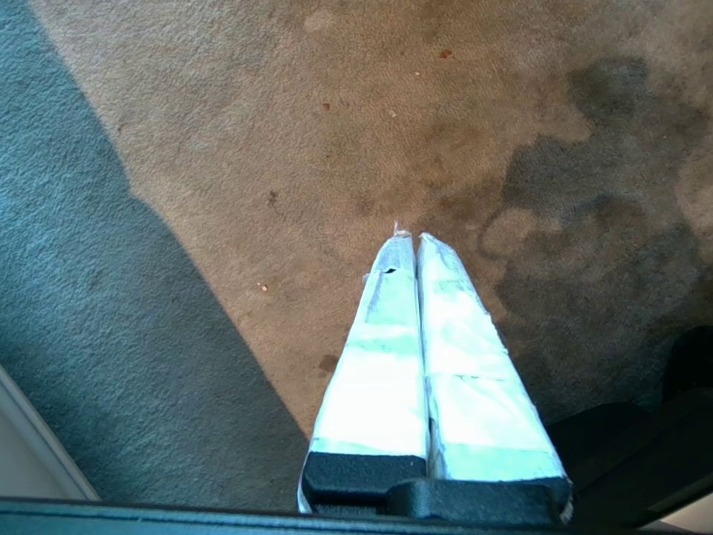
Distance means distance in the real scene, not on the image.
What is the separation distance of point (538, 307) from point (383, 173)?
0.21 metres

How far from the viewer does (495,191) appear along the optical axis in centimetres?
47.9

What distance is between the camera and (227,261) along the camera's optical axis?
1.671ft

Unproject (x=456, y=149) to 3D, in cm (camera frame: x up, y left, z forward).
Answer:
(11.5, -9.8, 47.3)

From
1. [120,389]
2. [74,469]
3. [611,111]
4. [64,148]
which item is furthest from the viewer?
[120,389]

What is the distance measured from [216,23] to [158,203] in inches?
7.22

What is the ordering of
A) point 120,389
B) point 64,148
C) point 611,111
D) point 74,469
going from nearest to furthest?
point 74,469, point 611,111, point 64,148, point 120,389

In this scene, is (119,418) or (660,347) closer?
(660,347)

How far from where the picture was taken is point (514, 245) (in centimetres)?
49.0

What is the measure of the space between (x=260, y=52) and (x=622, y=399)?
0.52 meters

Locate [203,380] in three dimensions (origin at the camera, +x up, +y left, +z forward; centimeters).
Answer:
(-12.6, 17.0, 54.1)

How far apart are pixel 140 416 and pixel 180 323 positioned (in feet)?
0.42

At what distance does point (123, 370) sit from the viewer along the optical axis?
54.4cm

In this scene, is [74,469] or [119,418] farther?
[119,418]

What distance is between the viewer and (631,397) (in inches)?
20.45

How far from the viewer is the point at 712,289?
0.49 metres

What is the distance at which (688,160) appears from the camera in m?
0.46

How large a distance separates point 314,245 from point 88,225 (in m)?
0.24

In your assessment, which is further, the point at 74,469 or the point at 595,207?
the point at 595,207

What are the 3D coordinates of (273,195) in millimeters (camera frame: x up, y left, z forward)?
(72, 84, 492)

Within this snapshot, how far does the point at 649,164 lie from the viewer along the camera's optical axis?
18.30 inches

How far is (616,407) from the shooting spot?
514 mm

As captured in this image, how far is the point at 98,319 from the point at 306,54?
35.7 cm
